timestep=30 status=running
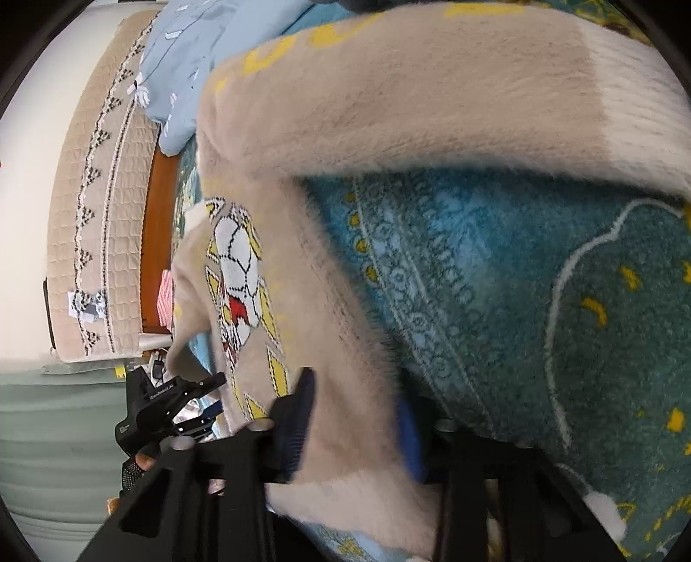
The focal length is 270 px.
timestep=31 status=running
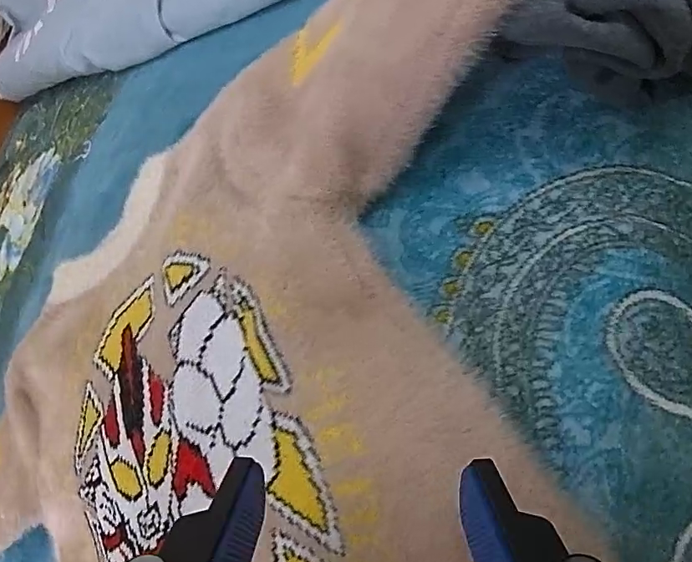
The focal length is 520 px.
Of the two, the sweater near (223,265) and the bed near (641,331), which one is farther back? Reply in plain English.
Of the two, the sweater near (223,265) and the bed near (641,331), the farther is the sweater.
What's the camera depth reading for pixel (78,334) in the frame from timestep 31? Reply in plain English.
Pixel (78,334) in the frame from timestep 31 lies at roughly 0.334 m from the camera.
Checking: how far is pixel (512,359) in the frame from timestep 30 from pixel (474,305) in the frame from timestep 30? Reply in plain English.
The estimated distance from pixel (474,305) in the frame from timestep 30 to pixel (512,359) in the frame from timestep 30 is 0.026 m.
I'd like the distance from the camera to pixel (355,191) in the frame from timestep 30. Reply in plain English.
The camera is separated from pixel (355,191) in the frame from timestep 30 by 0.137 m.
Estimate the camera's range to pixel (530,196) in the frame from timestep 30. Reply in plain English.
Measured from the camera, pixel (530,196) in the frame from timestep 30 is 0.072 m away.
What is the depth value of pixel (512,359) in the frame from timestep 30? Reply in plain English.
Along the camera's viewing axis, pixel (512,359) in the frame from timestep 30 is 0.082 m out.
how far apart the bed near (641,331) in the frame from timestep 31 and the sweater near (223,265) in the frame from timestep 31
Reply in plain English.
Straight-line distance, the bed near (641,331) in the frame from timestep 31 to the sweater near (223,265) in the frame from timestep 31: 0.200 m.
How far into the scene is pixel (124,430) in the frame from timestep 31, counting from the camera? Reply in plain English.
In camera coordinates, pixel (124,430) in the frame from timestep 31 has a depth of 0.276 m.
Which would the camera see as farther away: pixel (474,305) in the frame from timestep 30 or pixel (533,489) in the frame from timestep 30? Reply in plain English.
From the camera's viewpoint, the farther of pixel (474,305) in the frame from timestep 30 and pixel (533,489) in the frame from timestep 30 is pixel (474,305) in the frame from timestep 30.
